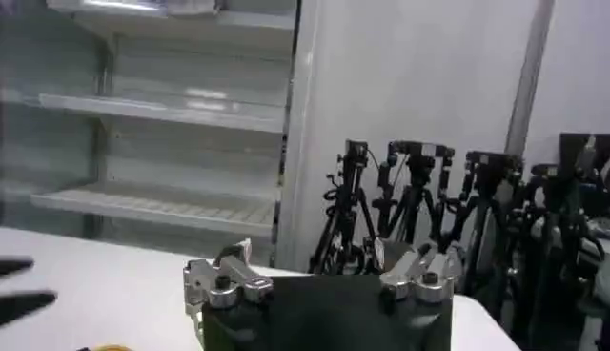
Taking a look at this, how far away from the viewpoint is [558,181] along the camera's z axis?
3.837 ft

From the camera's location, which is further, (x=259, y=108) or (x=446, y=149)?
(x=259, y=108)

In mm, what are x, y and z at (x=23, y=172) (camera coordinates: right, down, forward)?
(-1024, -33, 1119)

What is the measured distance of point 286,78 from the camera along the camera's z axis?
56.37 inches

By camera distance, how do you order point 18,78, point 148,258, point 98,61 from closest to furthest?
point 148,258
point 18,78
point 98,61

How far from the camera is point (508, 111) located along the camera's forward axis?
1553 millimetres

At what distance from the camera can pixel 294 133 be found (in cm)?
142.4

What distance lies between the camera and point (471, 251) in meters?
1.141

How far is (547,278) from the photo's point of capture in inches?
45.16

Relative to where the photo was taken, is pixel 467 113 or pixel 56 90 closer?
pixel 56 90

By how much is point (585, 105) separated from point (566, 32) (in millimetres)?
360

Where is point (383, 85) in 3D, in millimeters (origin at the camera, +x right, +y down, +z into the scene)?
(366, -470, 1543)

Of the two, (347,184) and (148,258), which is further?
(347,184)

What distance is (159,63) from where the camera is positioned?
1446 millimetres

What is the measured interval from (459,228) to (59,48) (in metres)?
1.758

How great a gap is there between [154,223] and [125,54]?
2.605 ft

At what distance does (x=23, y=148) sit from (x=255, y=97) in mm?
883

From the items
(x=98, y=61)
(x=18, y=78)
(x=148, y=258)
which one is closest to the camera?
(x=148, y=258)

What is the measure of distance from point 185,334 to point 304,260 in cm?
119.5

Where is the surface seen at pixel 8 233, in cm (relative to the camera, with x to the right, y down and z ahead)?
(-63.9, 11.0, 66.5)

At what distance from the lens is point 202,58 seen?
143.7 cm

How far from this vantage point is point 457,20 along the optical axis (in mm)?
1487

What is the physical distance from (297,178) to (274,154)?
0.180 meters
